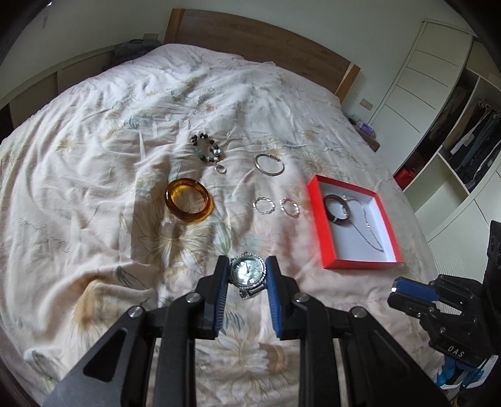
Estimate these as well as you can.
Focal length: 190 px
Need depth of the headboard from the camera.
128.8 cm
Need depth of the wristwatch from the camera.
11.5 cm
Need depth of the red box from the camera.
34.6 cm
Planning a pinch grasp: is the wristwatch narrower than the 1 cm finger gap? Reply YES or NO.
NO
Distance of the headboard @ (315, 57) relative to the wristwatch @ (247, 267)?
198.7 cm
